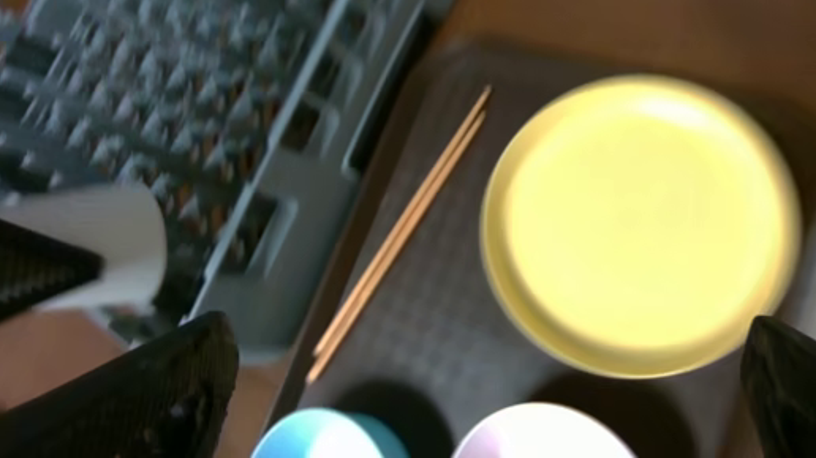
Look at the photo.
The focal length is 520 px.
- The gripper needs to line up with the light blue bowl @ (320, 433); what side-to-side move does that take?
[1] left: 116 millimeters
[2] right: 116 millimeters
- 1
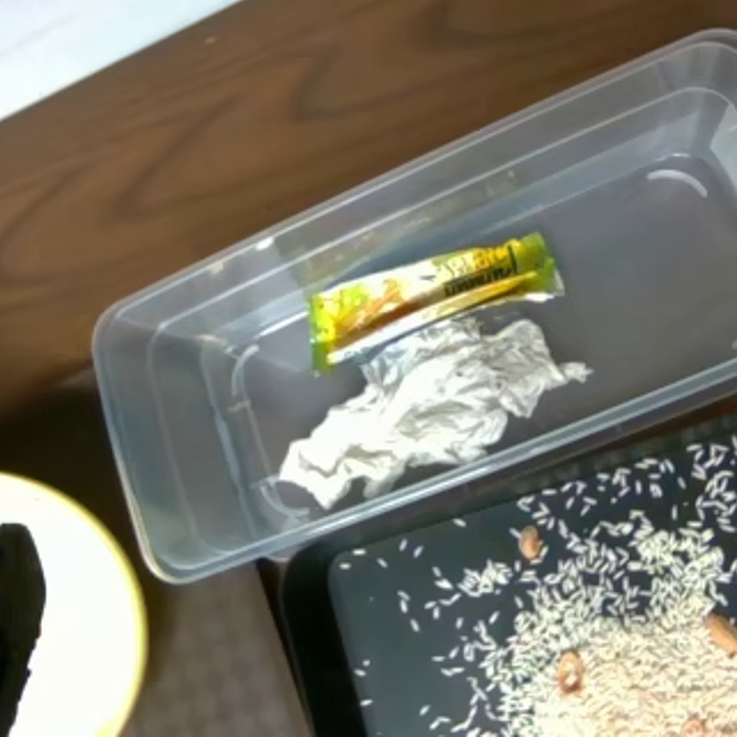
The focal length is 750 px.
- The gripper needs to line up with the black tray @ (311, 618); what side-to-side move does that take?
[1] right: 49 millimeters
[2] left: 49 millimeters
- 2
